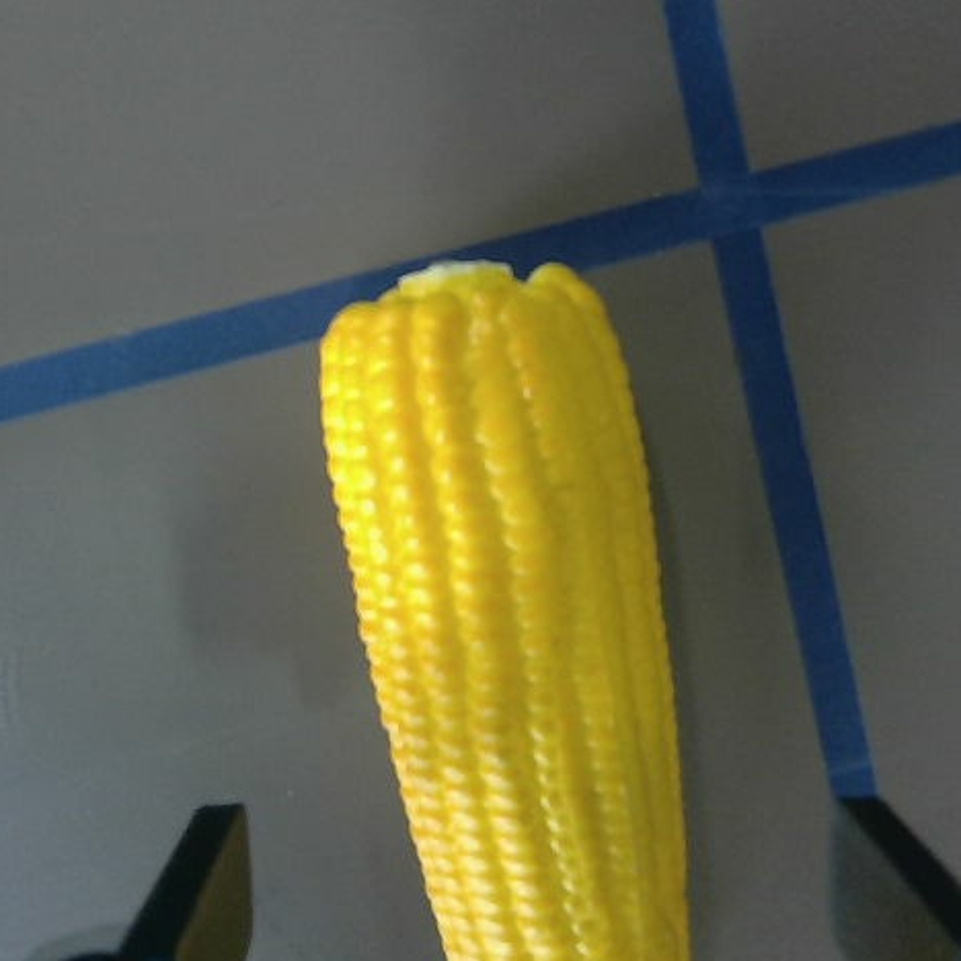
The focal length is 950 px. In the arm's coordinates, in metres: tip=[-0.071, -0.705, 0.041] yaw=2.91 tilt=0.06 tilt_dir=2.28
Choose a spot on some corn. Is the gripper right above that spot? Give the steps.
Corn: at (485, 448)
Where the gripper would land: (530, 822)
Offset right in the image ≈ -0.008 m
Offset up in the image ≈ 0.066 m
Image right, in the arm's axes = (cos(yaw), sin(yaw)) = (cos(2.91), sin(2.91)) = (-0.973, 0.230)
Image up, in the arm's axes = (-sin(yaw), cos(yaw)) = (-0.230, -0.973)
Move = offset right * image right + offset up * image up = -0.008 * (-0.973, 0.230) + 0.066 * (-0.230, -0.973) = (-0.007, -0.066) m
New position = tip + move = (-0.071, -0.705) + (-0.007, -0.066) = (-0.078, -0.771) m
Length of the move = sqrt((-0.007)^2 + (-0.066)^2) = 0.066 m
Lined up (within 0.02 m)? 0.066 >= 0.02, so no
